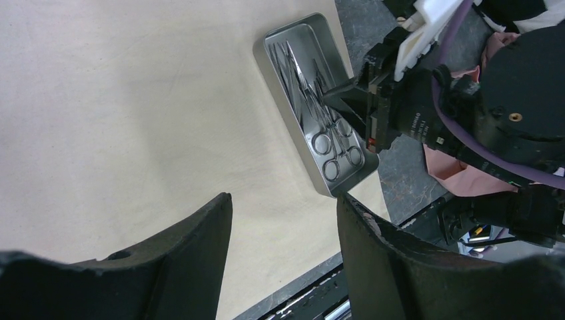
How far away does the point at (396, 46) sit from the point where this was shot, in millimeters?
217 mm

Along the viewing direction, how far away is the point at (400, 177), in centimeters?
43.3 cm

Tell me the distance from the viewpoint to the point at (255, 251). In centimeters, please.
32.4 cm

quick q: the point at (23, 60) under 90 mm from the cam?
no

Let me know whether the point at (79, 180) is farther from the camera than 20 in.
no

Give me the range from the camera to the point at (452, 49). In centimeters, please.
47.9 cm

